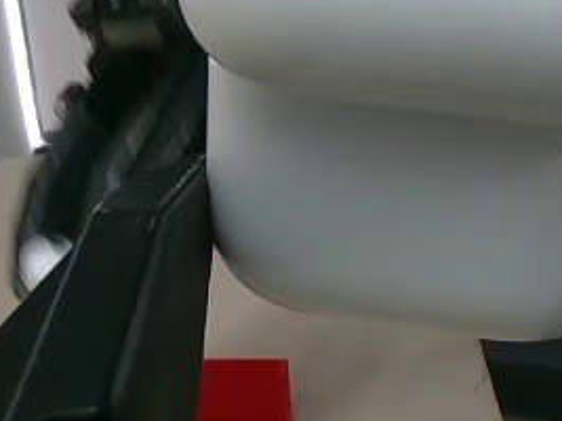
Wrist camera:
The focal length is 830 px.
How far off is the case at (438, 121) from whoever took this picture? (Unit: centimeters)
8.4 centimeters.
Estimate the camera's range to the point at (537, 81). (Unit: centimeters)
7.2 centimeters.
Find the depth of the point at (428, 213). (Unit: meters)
0.090 meters.
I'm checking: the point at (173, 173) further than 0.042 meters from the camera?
Yes.
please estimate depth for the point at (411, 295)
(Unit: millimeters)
95 millimeters.
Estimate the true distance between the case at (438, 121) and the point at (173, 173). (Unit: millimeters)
31 millimeters.
